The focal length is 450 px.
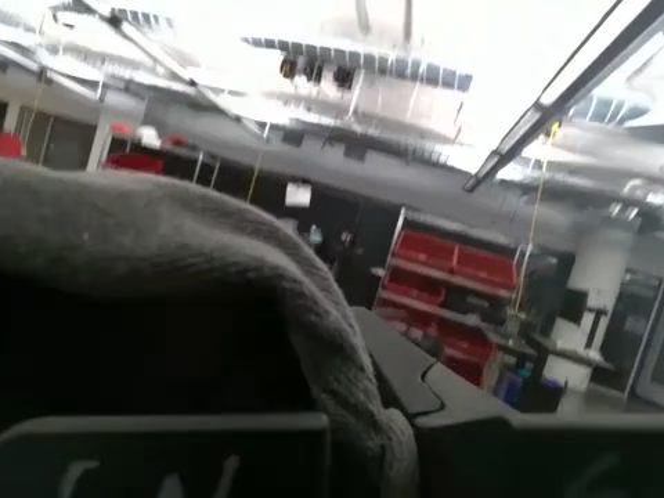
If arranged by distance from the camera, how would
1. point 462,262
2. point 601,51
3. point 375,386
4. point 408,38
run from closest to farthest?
point 375,386, point 601,51, point 408,38, point 462,262

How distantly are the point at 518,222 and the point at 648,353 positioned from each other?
181.0 centimetres

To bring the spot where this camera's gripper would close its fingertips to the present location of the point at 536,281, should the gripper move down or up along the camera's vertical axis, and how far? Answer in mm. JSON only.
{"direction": "down", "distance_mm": 292}

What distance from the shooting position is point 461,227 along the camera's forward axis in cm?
468.8

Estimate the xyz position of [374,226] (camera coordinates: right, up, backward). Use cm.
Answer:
(43.9, 24.3, -482.2)

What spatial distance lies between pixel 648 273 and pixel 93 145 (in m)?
6.123

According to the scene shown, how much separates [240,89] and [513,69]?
277.6cm

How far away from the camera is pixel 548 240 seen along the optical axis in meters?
4.578

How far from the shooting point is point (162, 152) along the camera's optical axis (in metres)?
5.158

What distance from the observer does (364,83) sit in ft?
14.102

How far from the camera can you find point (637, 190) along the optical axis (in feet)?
14.690

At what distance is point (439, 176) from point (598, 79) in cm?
253.3

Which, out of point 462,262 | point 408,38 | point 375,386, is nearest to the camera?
point 375,386

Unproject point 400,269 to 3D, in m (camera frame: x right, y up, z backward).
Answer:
(0.640, -0.191, -4.308)

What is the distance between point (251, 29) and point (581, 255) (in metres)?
3.785

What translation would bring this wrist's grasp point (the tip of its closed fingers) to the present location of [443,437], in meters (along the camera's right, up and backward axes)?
(0.010, -0.002, 0.057)

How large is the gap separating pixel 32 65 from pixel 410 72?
437.8 centimetres

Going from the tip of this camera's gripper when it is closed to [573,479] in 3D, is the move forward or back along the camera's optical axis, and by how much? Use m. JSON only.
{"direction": "back", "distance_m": 0.071}

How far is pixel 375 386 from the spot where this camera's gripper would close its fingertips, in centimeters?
3.5

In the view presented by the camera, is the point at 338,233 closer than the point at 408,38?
No

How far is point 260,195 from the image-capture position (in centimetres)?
509.1

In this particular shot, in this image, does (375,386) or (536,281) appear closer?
(375,386)

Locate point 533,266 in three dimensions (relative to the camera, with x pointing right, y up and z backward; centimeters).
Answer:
(193.1, -16.8, -443.7)

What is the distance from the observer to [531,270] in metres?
4.428

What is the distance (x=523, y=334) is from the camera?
4.066 metres

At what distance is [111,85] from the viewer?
509.3 cm

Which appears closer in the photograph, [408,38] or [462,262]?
[408,38]
